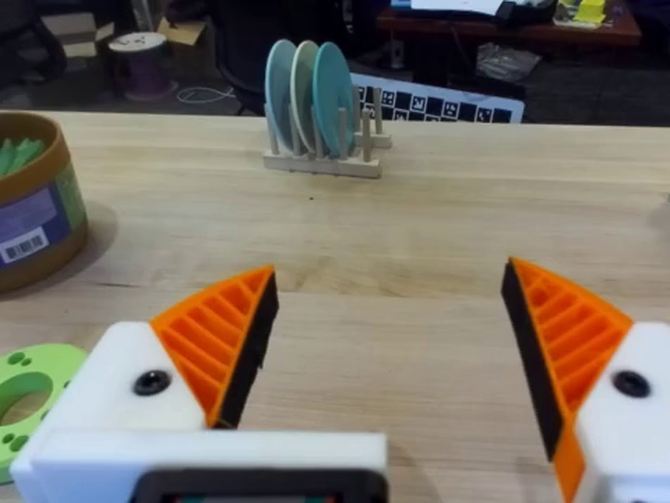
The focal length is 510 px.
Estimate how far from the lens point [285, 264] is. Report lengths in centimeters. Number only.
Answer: 43.7
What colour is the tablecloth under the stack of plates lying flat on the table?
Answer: There is no tablecloth, and the plates stand upright in a rack on bare wood.
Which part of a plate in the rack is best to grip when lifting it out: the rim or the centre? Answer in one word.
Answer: Rim
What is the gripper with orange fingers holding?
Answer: Nothing, it's empty
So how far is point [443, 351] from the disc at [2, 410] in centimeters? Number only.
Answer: 28.4
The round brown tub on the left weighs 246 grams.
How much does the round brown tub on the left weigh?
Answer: 246 grams
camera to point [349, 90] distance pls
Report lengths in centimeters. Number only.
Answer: 53.6
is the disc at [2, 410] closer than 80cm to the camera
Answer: yep
